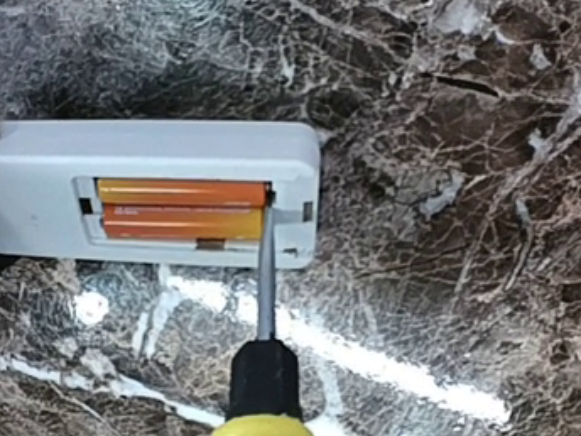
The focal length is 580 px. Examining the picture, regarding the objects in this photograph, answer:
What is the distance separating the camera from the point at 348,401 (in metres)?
0.17

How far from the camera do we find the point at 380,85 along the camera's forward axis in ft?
0.51

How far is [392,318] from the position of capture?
0.547ft

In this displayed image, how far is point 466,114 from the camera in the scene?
15.2cm

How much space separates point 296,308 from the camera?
17.3 centimetres

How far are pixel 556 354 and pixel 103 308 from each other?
0.15m

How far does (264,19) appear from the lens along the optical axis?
160 mm

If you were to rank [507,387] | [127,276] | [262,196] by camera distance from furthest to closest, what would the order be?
[127,276] → [507,387] → [262,196]

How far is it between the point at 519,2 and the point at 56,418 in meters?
0.22

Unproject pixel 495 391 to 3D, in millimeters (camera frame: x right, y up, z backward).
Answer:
(62, -52, -163)

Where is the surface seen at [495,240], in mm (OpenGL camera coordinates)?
(58, -7, -156)

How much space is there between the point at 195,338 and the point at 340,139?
3.11 inches

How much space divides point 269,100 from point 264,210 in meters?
0.04

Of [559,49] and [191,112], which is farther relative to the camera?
[191,112]

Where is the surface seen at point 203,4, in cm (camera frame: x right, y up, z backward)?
(-2.6, 6.4, -16.4)

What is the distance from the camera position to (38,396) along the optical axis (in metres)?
0.21

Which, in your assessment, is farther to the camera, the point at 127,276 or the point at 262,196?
the point at 127,276

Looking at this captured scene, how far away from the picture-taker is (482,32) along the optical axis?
0.483 ft

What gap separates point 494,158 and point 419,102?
2.6cm

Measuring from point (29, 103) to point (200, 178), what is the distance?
0.288ft

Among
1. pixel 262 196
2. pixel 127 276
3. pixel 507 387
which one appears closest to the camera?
pixel 262 196

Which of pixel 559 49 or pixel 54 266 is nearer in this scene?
pixel 559 49

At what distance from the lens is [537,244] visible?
15.3 cm
